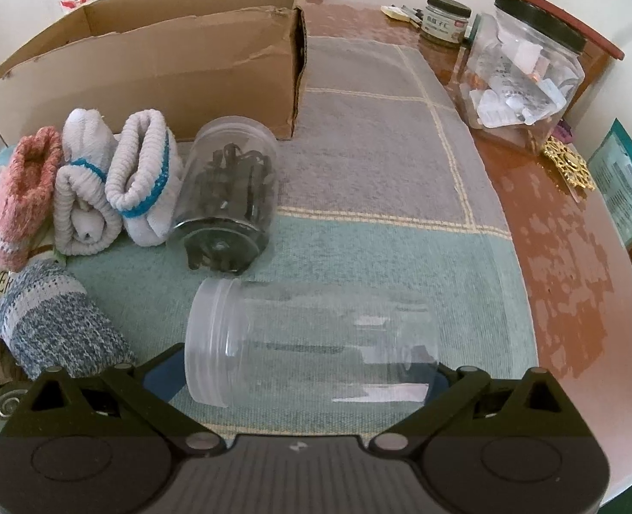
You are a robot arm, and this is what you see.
Tell me the distance between the camera and the spot at pixel (501, 120). (in millimetres) Format: JSON
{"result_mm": 246}

Pick the nearer of the spot at pixel (407, 166) and the spot at pixel (343, 71). Format: JSON
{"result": "spot at pixel (407, 166)"}

camera to the spot at pixel (208, 98) distance pls
(in millimetres) Format: JSON
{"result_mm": 187}

i need the depth for the spot at pixel (205, 371)
(in millimetres) Format: JSON
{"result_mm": 102}

How far is the spot at pixel (205, 371) away from the spot at pixel (79, 78) (millimetres)? Format: JSON
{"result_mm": 213}

Out of the spot at pixel (482, 483) and the spot at pixel (79, 78), which is closer in? Format: JSON
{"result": "spot at pixel (482, 483)"}

